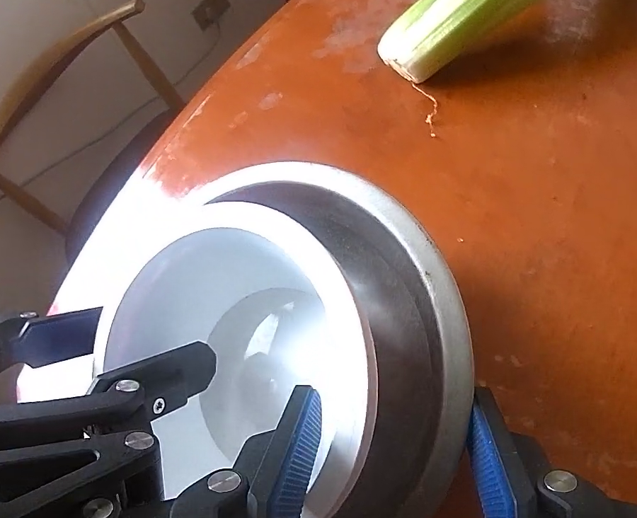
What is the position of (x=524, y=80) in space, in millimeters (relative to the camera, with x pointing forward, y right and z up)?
(249, 131, 121)

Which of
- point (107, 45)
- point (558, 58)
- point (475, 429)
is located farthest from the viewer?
point (107, 45)

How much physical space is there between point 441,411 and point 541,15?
322 millimetres

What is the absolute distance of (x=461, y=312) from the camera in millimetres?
111

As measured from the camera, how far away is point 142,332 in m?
0.156

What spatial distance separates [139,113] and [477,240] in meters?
0.958

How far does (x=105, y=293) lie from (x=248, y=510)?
25.8cm

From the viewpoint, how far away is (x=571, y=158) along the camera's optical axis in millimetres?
215

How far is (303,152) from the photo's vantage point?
0.278 meters

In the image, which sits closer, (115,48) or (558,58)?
(558,58)

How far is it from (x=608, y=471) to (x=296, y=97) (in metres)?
0.302

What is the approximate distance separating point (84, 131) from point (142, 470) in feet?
3.185

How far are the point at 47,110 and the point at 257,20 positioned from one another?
683 millimetres

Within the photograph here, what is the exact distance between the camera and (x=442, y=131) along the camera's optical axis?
25.0 centimetres

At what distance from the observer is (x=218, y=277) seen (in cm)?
16.2

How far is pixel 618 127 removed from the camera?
213 millimetres

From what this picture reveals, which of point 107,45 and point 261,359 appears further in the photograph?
point 107,45

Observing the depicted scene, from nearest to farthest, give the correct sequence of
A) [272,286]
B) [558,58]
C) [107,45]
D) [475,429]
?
1. [475,429]
2. [272,286]
3. [558,58]
4. [107,45]

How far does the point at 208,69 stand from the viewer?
3.632ft

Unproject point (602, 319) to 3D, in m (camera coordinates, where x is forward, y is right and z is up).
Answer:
(0.173, 0.133, -0.028)

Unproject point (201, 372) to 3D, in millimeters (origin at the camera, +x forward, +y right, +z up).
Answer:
(149, -43, -39)

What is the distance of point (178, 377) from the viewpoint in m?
0.137

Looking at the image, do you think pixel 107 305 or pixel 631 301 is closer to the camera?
pixel 107 305
